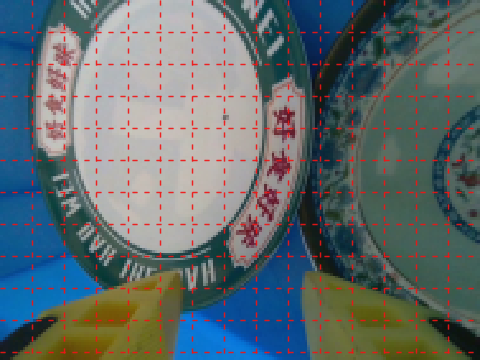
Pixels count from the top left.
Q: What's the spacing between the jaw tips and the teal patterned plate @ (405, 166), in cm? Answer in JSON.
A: {"answer_cm": 7}
